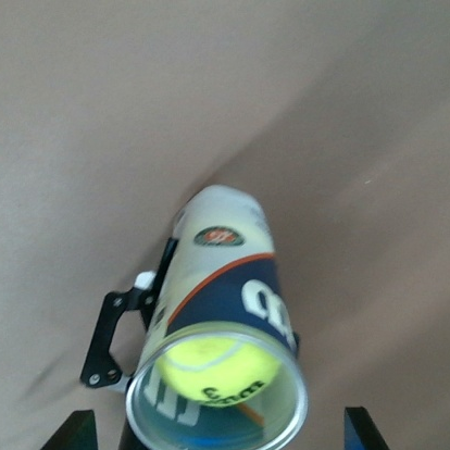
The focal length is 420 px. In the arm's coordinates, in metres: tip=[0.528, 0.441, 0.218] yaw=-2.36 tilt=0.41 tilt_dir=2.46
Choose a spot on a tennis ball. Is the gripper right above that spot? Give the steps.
Tennis ball: pixel (219, 372)
Going straight down, the gripper lands at: (221, 375)
Offset right in the picture ≈ -0.001 m
Offset up in the picture ≈ 0.002 m
Picture right, in the arm's axes = (cos(yaw), sin(yaw)) = (cos(-2.36), sin(-2.36)) = (-0.710, -0.704)
Picture up, in the arm's axes = (-sin(yaw), cos(yaw)) = (0.704, -0.710)
Move = offset right × picture right + offset up × picture up = -0.001 × (-0.710, -0.704) + 0.002 × (0.704, -0.710) = (0.002, -0.001) m
Target = tip + move = (0.528, 0.441) + (0.002, -0.001) = (0.530, 0.440) m
Distance to move = √(0.002² + (-0.001)²) = 0.002 m
Lined up (within 0.02 m)? 0.002 < 0.02, so yes
